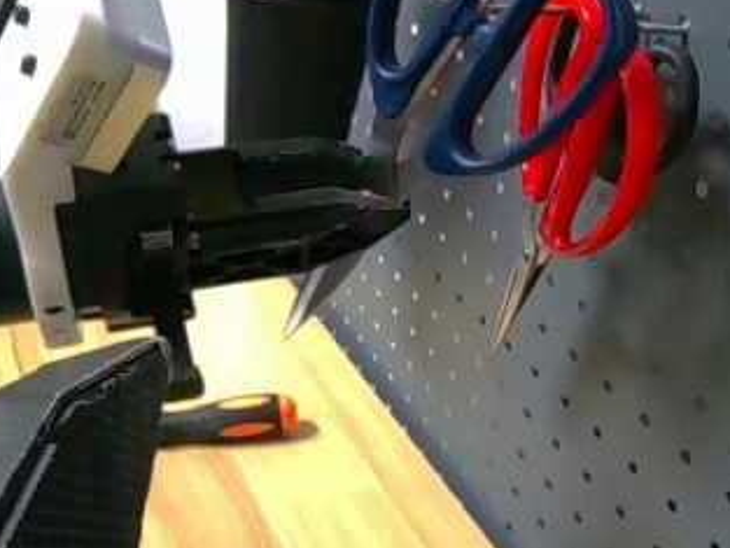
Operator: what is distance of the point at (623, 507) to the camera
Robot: 402 mm.
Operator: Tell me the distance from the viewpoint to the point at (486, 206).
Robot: 476 mm.
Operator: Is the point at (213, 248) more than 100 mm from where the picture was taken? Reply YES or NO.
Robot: YES.
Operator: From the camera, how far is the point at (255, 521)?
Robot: 488 mm.
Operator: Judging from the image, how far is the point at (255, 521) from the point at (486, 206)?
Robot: 205 mm.
